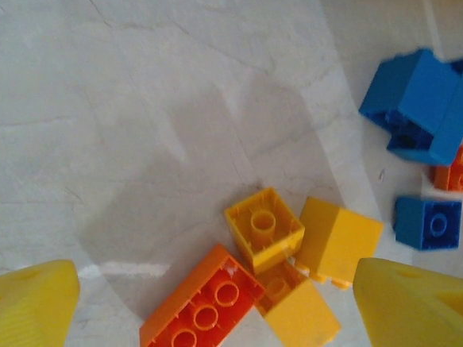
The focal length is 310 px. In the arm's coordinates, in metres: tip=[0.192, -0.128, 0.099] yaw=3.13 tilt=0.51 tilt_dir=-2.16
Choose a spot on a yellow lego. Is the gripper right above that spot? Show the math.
Yellow lego: at (268, 232)
Going straight down, the gripper lands at: (170, 217)
Offset right in the picture ≈ 0.047 m
Offset up in the picture ≈ -0.006 m
Picture right, in the arm's axes = (cos(yaw), sin(yaw)) = (cos(3.13), sin(3.13)) = (-1.000, 0.012)
Picture up, in the arm's axes = (-sin(yaw), cos(yaw)) = (-0.012, -1.000)
Move = offset right * picture right + offset up * picture up = 0.047 * (-1.000, 0.012) + (-0.006) * (-0.012, -1.000) = (-0.047, 0.007) m
Goal = tip + move = (0.192, -0.128) + (-0.047, 0.007) = (0.145, -0.121) m
Distance to move = sqrt((-0.047)^2 + 0.007^2) = 0.048 m
Lined up (within 0.02 m)? 0.048 >= 0.02, so no
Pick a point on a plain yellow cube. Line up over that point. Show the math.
Plain yellow cube: at (292, 306)
Going straight down, the gripper lands at: (170, 217)
Offset right in the picture ≈ 0.059 m
Offset up in the picture ≈ -0.045 m
Picture right, in the arm's axes = (cos(yaw), sin(yaw)) = (cos(3.13), sin(3.13)) = (-1.000, 0.012)
Picture up, in the arm's axes = (-sin(yaw), cos(yaw)) = (-0.012, -1.000)
Move = offset right * picture right + offset up * picture up = 0.059 * (-1.000, 0.012) + (-0.045) * (-0.012, -1.000) = (-0.058, 0.046) m
Goal = tip + move = (0.192, -0.128) + (-0.058, 0.046) = (0.134, -0.082) m
Distance to move = sqrt((-0.058)^2 + 0.046^2) = 0.074 m
Lined up before the move (within 0.02 m)? 0.074 >= 0.02, so no
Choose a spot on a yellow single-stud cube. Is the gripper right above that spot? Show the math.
Yellow single-stud cube: at (340, 237)
Going straight down, the gripper lands at: (170, 217)
Offset right in the picture ≈ 0.086 m
Offset up in the picture ≈ -0.011 m
Picture right, in the arm's axes = (cos(yaw), sin(yaw)) = (cos(3.13), sin(3.13)) = (-1.000, 0.012)
Picture up, in the arm's axes = (-sin(yaw), cos(yaw)) = (-0.012, -1.000)
Move = offset right * picture right + offset up * picture up = 0.086 * (-1.000, 0.012) + (-0.011) * (-0.012, -1.000) = (-0.086, 0.012) m
Goal = tip + move = (0.192, -0.128) + (-0.086, 0.012) = (0.106, -0.116) m
Distance to move = sqrt((-0.086)^2 + 0.012^2) = 0.087 m
Lined up (within 0.02 m)? 0.087 >= 0.02, so no
